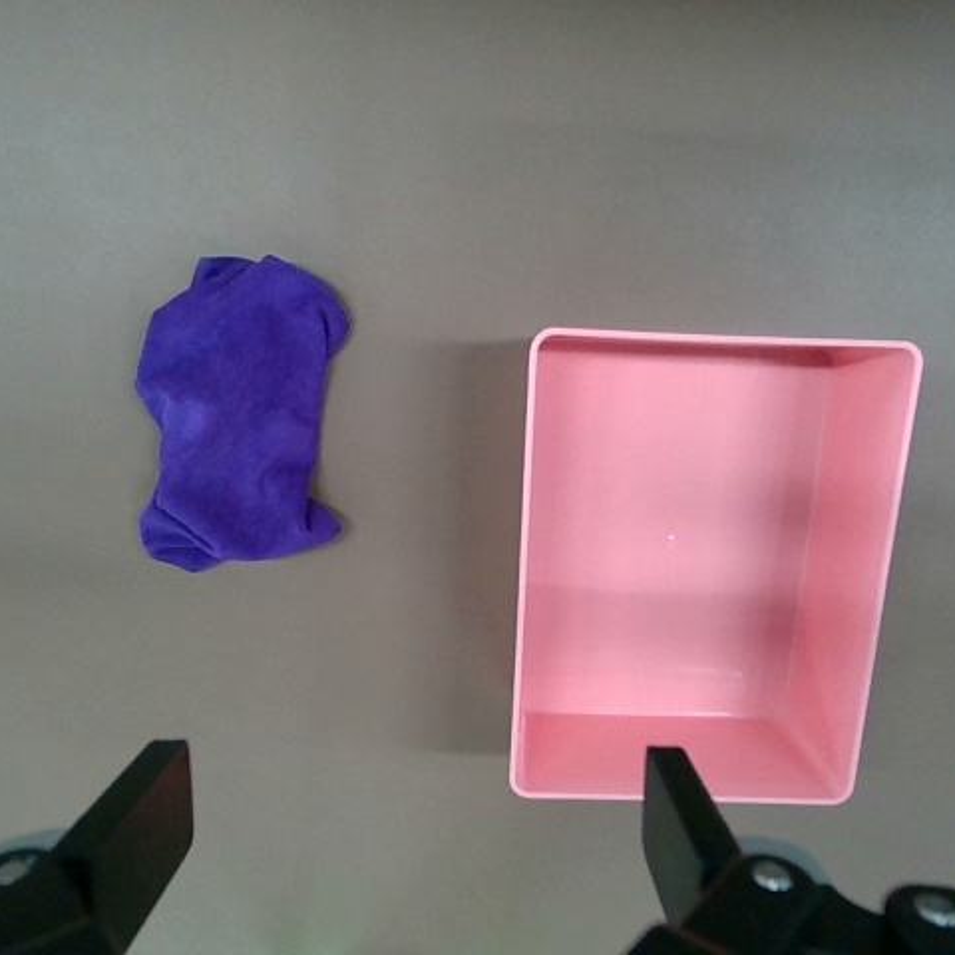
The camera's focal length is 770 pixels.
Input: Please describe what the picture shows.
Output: The picture shows a crumpled purple cloth lying to the left of an empty pink rectangular bin on a plain grey surface, with black gripper fingers visible at the bottom edge.
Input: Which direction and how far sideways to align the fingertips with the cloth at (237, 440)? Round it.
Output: Left: 16 cm
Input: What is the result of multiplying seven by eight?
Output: Seven multiplied by eight is fifty-six.
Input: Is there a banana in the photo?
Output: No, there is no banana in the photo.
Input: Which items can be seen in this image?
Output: A purple cloth, a pink bin and two black gripper fingers are in view on a grey surface.
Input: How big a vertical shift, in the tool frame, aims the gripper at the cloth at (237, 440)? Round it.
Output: Up: 4 cm
